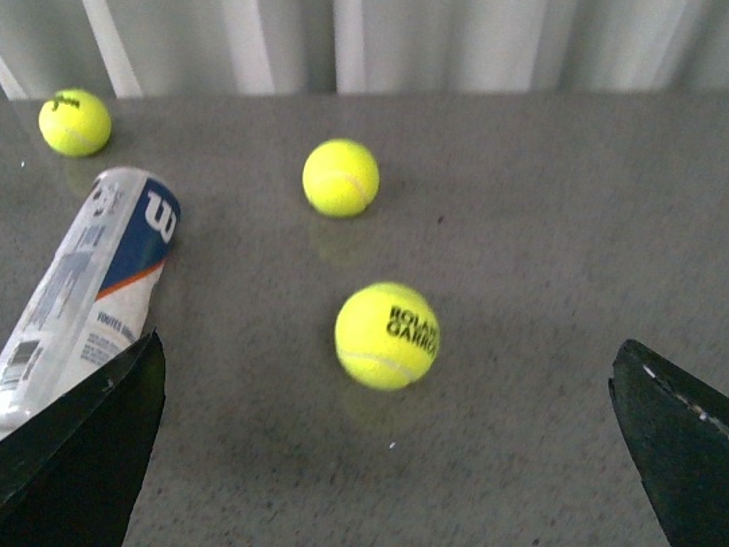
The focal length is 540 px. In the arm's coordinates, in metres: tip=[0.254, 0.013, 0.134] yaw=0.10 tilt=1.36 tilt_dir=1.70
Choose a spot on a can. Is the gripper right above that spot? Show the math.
Can: at (80, 285)
Where the gripper would land: below the image
Error right in the image ≈ -0.193 m
Error up in the image ≈ 0.172 m
Image right, in the arm's axes = (cos(yaw), sin(yaw)) = (cos(0.10), sin(0.10)) = (0.995, 0.100)
Image up, in the arm's axes = (-sin(yaw), cos(yaw)) = (-0.100, 0.995)
Move = error right × image right + error up × image up = -0.193 × (0.995, 0.100) + 0.172 × (-0.100, 0.995) = (-0.209, 0.152) m
Target = tip + move = (0.254, 0.013) + (-0.209, 0.152) = (0.045, 0.165) m
Distance to move = √((-0.209)² + 0.152²) = 0.258 m
Lined up (within 0.02 m)? 0.258 ≥ 0.02, so no
